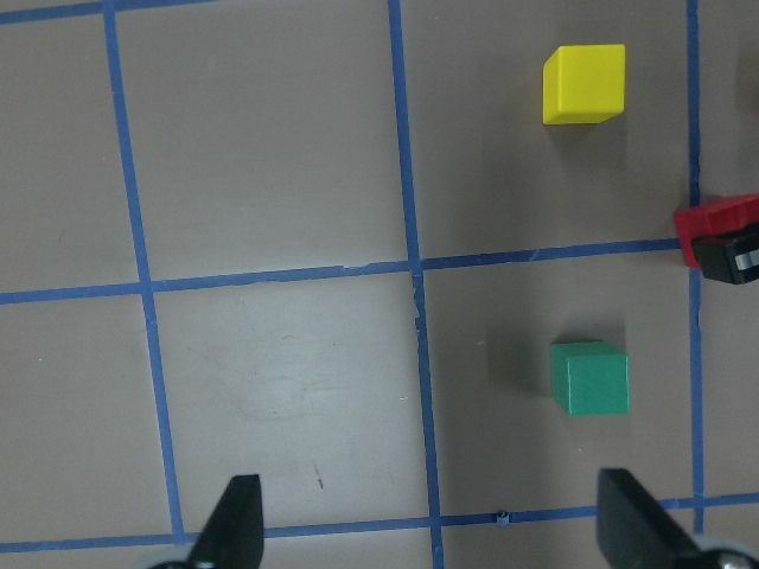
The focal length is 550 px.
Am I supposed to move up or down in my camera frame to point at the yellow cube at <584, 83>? Up
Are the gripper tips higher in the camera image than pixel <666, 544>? Yes
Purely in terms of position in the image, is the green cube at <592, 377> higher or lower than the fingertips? Higher
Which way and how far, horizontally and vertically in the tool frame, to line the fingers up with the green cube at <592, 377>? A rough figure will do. 16 centimetres to the right, then 5 centimetres down
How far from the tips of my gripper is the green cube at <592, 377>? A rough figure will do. Around 32 centimetres
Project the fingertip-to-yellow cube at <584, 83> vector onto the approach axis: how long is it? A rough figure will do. Around 27 centimetres
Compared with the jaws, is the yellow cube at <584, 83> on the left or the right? Right
